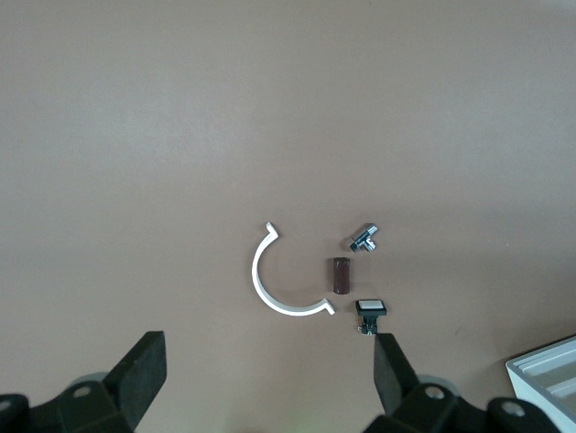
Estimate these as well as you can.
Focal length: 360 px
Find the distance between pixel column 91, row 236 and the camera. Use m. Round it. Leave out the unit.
0.64
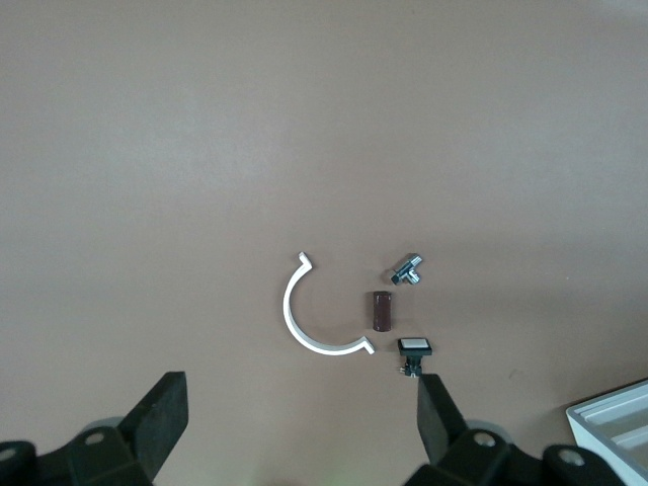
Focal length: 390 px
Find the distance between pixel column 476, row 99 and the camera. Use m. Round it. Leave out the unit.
0.60
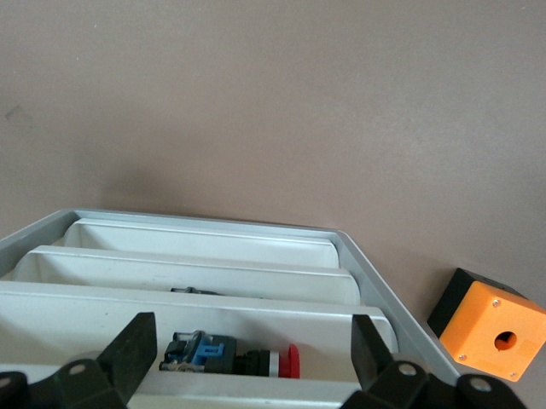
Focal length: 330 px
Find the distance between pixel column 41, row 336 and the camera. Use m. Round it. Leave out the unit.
0.19
